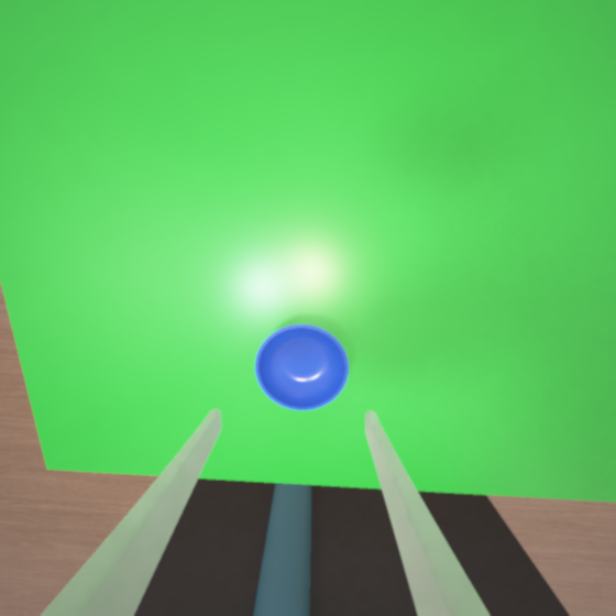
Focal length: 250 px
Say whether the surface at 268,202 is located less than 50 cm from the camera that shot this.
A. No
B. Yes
B
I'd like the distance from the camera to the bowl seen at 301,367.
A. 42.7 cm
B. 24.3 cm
B
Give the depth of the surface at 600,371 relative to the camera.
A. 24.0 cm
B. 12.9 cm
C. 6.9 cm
A
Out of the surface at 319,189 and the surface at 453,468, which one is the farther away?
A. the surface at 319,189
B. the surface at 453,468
B
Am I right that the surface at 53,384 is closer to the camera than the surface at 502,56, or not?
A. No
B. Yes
A
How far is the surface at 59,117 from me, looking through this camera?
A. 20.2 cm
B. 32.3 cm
A
